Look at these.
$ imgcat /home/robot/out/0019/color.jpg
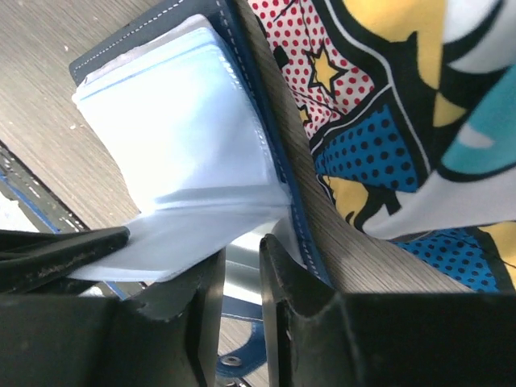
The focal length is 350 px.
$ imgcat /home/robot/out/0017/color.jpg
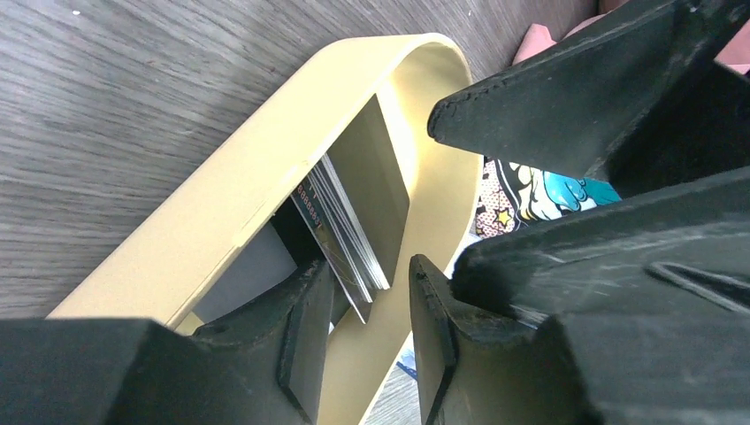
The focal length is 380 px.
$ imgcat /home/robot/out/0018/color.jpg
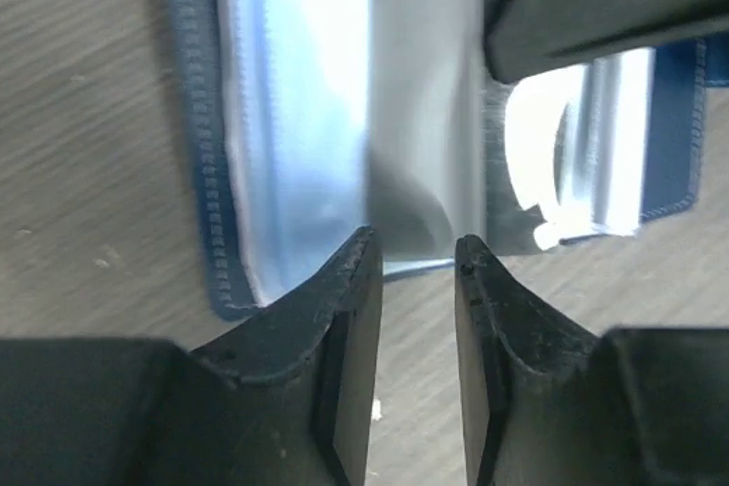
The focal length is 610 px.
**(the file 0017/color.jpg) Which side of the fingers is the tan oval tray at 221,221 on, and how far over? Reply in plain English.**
3.3 cm to the left to line up with the tan oval tray at 221,221.

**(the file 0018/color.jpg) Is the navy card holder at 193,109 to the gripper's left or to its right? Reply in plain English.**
Left.

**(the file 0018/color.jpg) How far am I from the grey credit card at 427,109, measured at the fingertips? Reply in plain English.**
It measures 3.3 cm.

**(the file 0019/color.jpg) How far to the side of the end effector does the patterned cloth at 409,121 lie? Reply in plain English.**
3.9 cm to the right, more or less.

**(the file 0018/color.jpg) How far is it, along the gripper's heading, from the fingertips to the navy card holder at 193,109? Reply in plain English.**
Approximately 1.6 cm.

